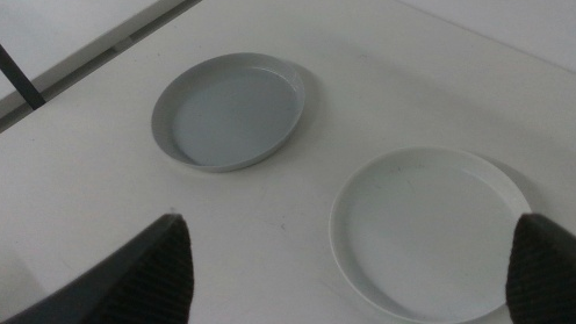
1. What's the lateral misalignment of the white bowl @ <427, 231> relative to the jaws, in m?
0.093 meters right.
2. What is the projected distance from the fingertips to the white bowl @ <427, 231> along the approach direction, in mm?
328 millimeters.
